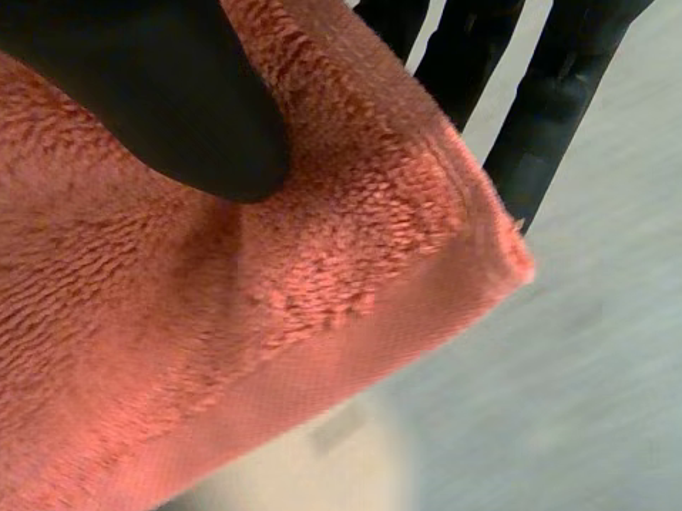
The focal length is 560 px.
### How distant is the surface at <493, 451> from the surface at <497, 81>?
0.429m

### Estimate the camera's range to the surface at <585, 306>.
0.608m

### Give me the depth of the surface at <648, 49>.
0.516m

